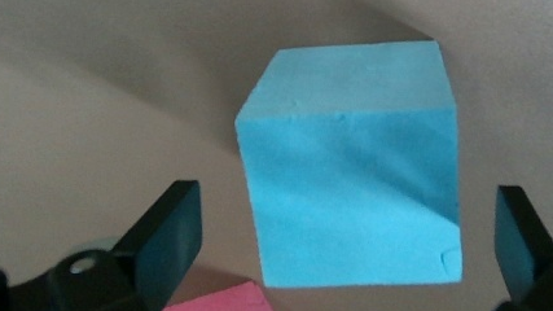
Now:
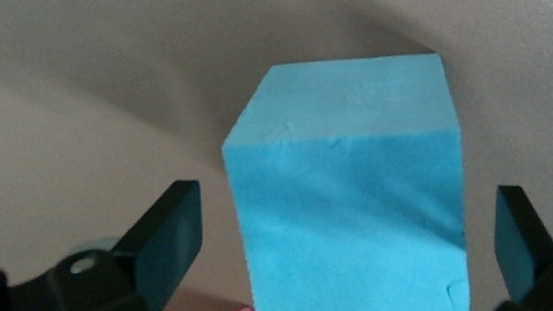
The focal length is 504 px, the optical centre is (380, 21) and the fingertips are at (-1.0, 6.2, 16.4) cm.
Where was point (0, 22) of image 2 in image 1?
[19, 5]
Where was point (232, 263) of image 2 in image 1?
[240, 235]
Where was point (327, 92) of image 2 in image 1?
[331, 74]
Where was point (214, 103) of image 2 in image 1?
[222, 84]
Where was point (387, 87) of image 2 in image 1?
[388, 70]
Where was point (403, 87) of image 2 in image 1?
[403, 70]
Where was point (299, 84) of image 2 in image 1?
[305, 66]
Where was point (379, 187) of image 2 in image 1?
[380, 161]
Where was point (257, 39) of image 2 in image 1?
[264, 24]
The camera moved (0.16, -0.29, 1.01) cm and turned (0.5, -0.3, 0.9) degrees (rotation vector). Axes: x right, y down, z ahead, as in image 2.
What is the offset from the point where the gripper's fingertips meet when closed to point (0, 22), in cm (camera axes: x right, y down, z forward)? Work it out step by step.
In image 1: (19, 5)
Lens distortion: small
Without the rotation = (19, 5) rotated by (-0.5, 0.3, -0.9) degrees = (23, 15)
Parallax in x = 23 − 0 = 23 px
Pixels from centre = 23 − 380 = -357 px
Depth = (focal length × move right − pixels from centre × move ahead) / parallax = (504 × 0.16 − (-357) × 1.01) / 23 = (80.64 − (-360.57)) / 23 = 441.21 / 23 = 19.2 cm
Right of the camera ≈ -14.7 cm
Down from the camera ≈ 0.1 cm
From the fingertips = (right, down, depth) − fingertips = (-14.7, 0.1, 19.2) − (-1.0, 6.2, 16.4) = (-13.7, -6.1, 2.8) cm
If I closed now, would that point be between the fingertips? no
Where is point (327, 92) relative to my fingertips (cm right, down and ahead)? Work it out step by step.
In image 1: (331, 74)
Lens distortion: small
Without the rotation = (331, 74) rotated by (-0.5, 0.3, -0.9) degrees = (334, 79)
Parallax in y = 79 − 92 = -13 px
Pixels from centre = 79 − 21 = 58 px
Depth = (focal length × move down − pixels from centre × move ahead) / parallax = (504 × (-0.29) − 58 × 1.01) / (-13) = (-146.16 − 58.58) / (-13) = -204.74 / (-13) = 15.7 cm
Right of the camera = (x − centre x) × depth / focal length = (327 − 380) × 15.7 / 504 = -1.7 cm
Down from the camera = (y − centre y) × depth / focal length = (92 − 21) × 15.7 / 504 = 2.2 cm
From the fingertips = (right, down, depth) − fingertips = (-1.7, 2.2, 15.7) − (-1.0, 6.2, 16.4) = (-0.7, -4.0, -0.7) cm
If I closed now, would that point be between the fingertips? no
